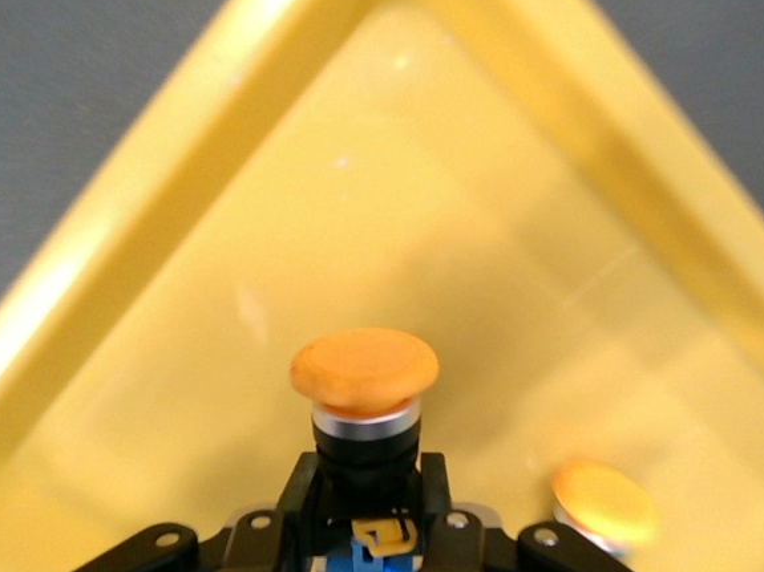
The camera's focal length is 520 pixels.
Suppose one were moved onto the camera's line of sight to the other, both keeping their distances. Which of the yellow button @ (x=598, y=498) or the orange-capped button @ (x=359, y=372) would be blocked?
the yellow button
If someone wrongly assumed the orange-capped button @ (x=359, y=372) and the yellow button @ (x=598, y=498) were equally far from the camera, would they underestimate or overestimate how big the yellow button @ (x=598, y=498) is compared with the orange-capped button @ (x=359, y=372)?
underestimate
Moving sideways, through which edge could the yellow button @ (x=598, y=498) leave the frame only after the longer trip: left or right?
left
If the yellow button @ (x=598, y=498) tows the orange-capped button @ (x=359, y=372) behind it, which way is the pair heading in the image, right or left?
right
